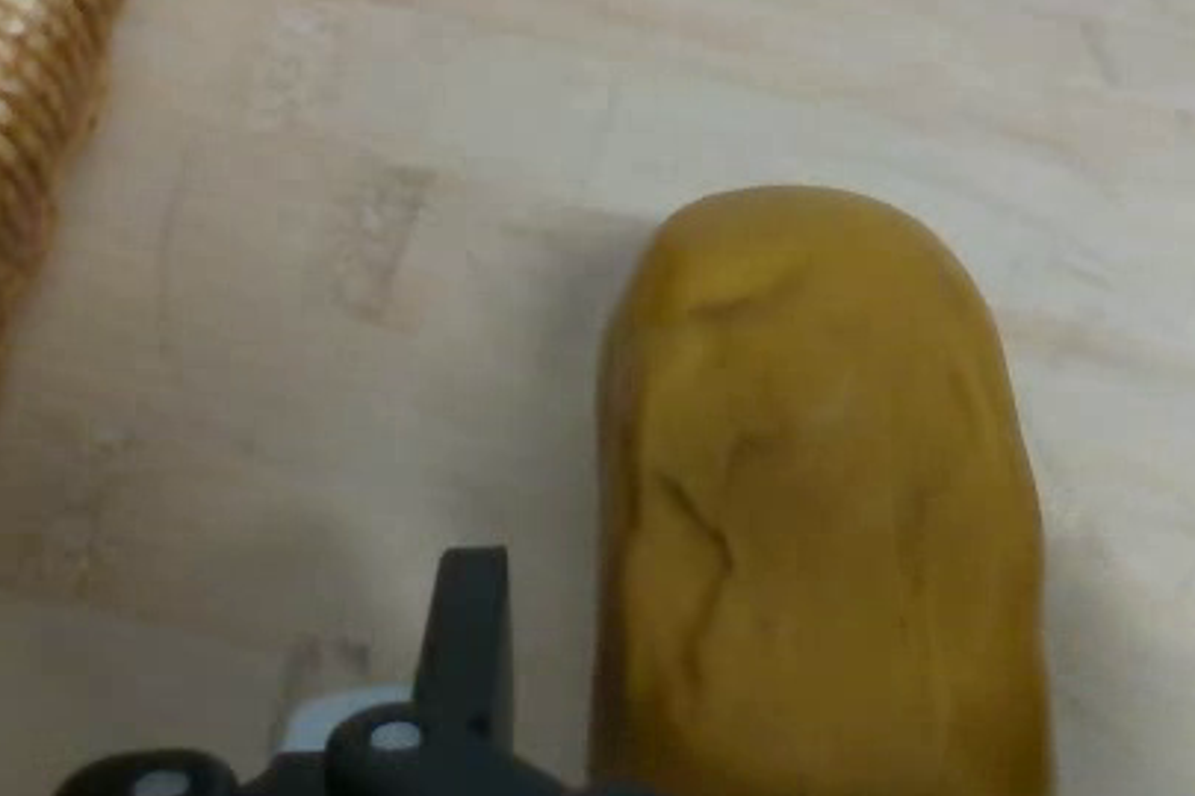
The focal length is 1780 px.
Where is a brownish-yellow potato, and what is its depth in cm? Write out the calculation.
Position in the image: (824, 523)
Edges: (600, 536), (1043, 536)
Span in pixels = 1043 - 600 = 443 px
True span ≈ 4.6 cm
Depth = focal length * true span / span in pixels = 1780 * 4.6 / 443 = 18.5 cm
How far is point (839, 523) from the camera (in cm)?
18.2
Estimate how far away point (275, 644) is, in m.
0.228
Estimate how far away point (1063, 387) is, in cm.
24.2
